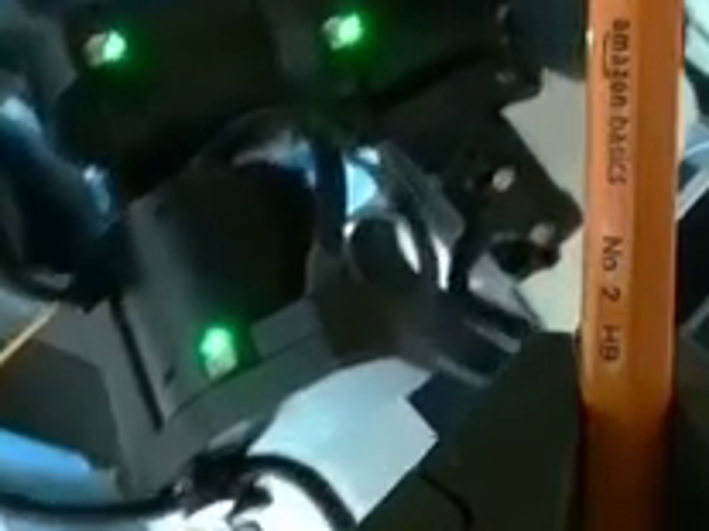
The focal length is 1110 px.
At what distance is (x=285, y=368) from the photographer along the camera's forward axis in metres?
0.26

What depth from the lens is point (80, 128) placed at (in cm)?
29.0

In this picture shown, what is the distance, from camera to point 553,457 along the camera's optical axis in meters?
0.08

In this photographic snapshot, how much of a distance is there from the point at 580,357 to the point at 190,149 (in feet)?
0.71

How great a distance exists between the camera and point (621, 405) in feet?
0.28

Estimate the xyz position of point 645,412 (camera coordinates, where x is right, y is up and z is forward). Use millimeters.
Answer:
(23, -11, 84)

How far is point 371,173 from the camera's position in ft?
0.97

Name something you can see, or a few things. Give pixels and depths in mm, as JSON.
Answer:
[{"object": "orange pencil", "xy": [621, 111], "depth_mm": 84}]

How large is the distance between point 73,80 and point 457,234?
0.344 ft

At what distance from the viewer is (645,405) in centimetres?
8.4

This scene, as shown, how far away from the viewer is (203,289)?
0.27 m

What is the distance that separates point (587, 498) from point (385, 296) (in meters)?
0.19

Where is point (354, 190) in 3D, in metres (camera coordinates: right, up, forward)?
(0.001, 0.020, 0.298)

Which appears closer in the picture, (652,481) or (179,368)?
(652,481)

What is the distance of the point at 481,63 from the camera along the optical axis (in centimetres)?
29.0

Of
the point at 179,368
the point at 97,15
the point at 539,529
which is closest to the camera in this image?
the point at 539,529
